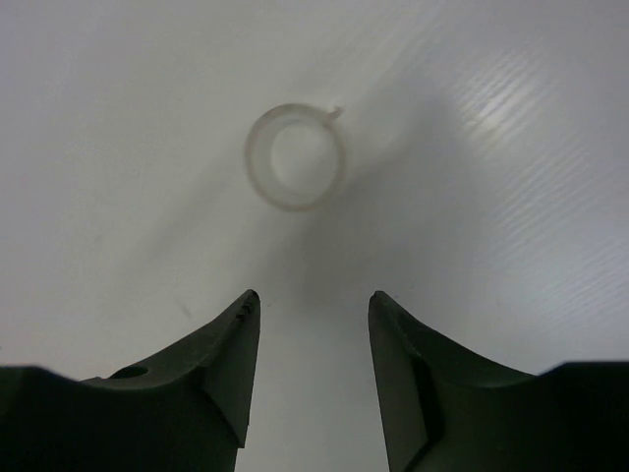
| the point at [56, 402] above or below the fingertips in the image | Below |
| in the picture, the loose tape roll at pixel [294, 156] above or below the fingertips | Above |
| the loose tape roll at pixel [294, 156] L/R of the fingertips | Left |
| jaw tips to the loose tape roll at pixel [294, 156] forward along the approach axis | 83 mm |
